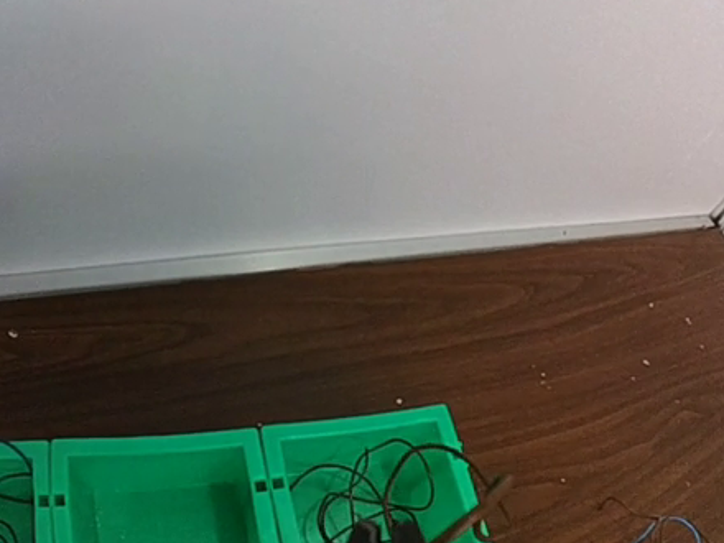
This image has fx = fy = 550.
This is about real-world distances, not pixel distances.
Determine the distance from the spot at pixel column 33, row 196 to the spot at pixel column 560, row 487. Between the spot at pixel column 33, row 196 and the spot at pixel column 560, row 487, the distance is 47.2 cm.
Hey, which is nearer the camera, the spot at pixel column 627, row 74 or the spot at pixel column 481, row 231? Between the spot at pixel column 627, row 74 and the spot at pixel column 481, row 231, the one more in the foreground is the spot at pixel column 627, row 74.
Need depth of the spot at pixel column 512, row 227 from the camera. The spot at pixel column 512, row 227 lies at roughly 60.4 cm from the camera.
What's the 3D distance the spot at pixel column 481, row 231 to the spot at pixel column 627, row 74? Taking depth into account, the spot at pixel column 481, row 231 and the spot at pixel column 627, row 74 are 22.6 cm apart.
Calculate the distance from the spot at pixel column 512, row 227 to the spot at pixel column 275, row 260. The straight-line distance between the spot at pixel column 512, row 227 and the spot at pixel column 275, row 260 is 27.4 cm.
